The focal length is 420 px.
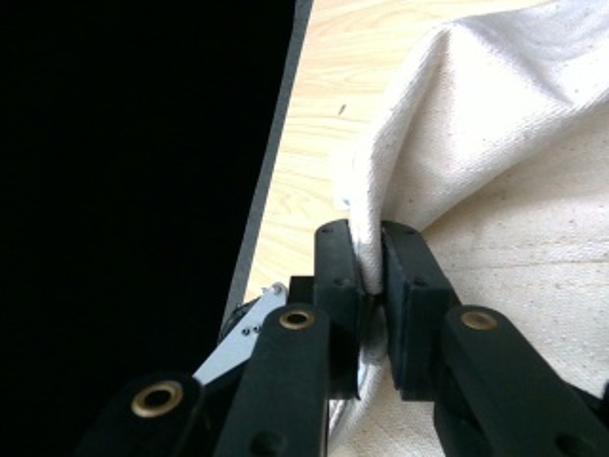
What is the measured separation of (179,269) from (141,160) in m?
0.300

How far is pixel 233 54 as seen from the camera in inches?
42.42

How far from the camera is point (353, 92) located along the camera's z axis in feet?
1.661

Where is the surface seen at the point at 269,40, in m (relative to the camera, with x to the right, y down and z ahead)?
(-0.096, -0.521, 1.153)

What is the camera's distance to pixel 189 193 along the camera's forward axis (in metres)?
1.070

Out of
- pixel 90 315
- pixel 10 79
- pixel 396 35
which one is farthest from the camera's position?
pixel 90 315

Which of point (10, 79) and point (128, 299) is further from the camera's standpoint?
point (128, 299)

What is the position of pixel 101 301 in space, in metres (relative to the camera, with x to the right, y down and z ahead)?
(-0.472, 0.171, 0.992)

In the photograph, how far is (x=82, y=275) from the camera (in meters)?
0.948

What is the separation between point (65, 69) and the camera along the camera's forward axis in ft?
2.746

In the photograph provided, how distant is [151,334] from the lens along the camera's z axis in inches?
43.49

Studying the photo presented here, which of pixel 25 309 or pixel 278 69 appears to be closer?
pixel 25 309

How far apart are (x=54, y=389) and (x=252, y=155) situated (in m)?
0.745

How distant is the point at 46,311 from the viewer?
3.009 ft

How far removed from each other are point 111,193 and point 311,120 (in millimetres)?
589

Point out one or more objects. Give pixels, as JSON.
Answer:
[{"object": "cloth", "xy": [571, 191]}]

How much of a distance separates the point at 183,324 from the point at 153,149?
48.3 cm

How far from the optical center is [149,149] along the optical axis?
0.977 metres
